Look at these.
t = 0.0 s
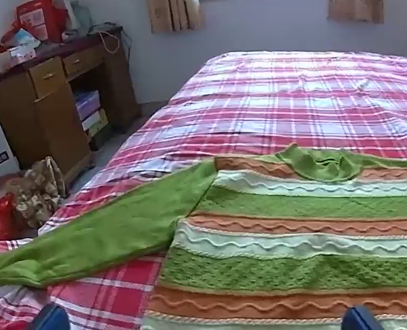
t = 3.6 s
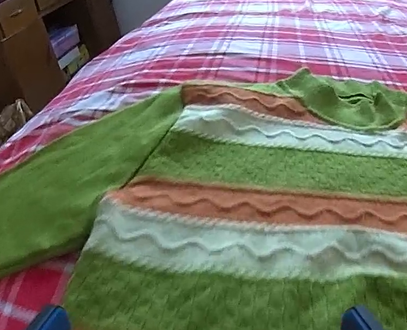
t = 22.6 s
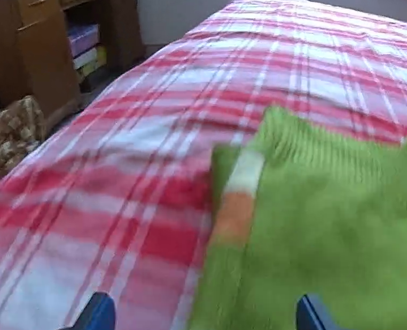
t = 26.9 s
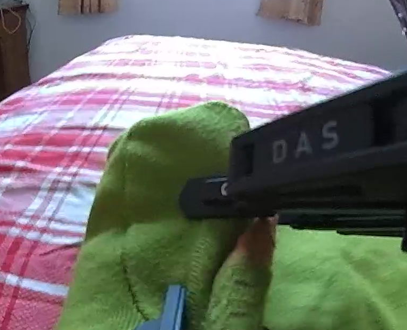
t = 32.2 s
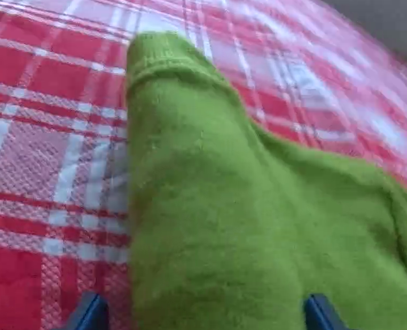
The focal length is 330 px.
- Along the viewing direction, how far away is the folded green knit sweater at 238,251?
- 0.3 ft.
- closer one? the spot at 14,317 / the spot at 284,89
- The spot at 14,317.
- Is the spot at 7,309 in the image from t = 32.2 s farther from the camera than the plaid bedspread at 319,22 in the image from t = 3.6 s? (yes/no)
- No.
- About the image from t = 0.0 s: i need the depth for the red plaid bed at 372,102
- 2.4 ft.
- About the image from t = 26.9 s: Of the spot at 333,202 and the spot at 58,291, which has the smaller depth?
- The spot at 333,202.
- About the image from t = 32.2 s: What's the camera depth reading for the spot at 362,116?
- 1.3 ft.
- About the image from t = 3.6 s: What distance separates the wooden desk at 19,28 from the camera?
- 4.3 ft.
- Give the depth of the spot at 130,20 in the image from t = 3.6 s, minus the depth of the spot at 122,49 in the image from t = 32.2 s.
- 6.4 ft.
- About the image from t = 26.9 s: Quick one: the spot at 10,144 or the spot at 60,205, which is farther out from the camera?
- The spot at 10,144.
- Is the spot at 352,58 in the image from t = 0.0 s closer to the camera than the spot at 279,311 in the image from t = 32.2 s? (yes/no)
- No.
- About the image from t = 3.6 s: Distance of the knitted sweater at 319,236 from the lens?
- 0.6 ft.
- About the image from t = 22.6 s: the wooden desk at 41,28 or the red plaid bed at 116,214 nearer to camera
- The red plaid bed.
